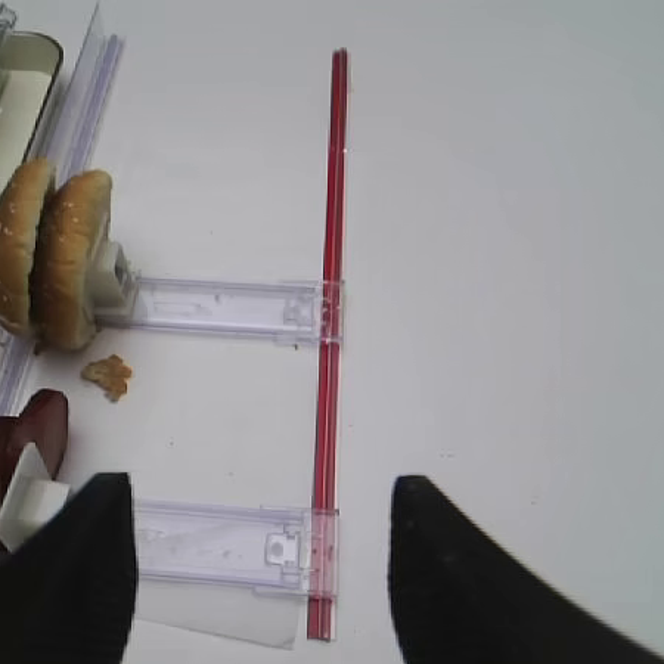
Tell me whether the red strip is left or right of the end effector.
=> Right.
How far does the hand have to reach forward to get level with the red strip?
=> 8.6 inches.
